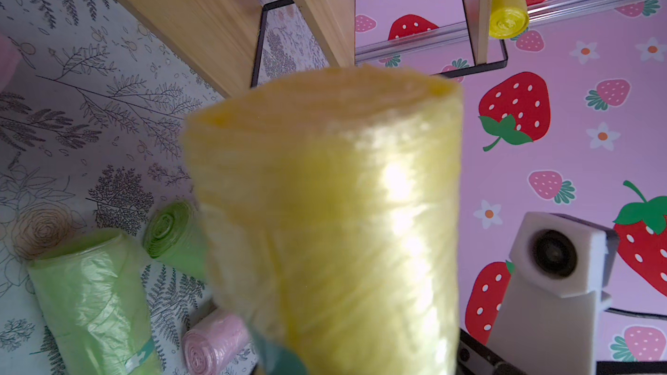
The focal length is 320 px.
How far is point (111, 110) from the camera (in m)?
0.281
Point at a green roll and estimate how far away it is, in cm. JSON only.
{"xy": [85, 277], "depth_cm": 21.0}
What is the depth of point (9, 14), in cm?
22.2
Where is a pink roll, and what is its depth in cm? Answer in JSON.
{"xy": [216, 338], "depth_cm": 31.8}
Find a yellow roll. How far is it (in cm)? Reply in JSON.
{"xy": [508, 3], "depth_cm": 33.8}
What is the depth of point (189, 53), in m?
0.365
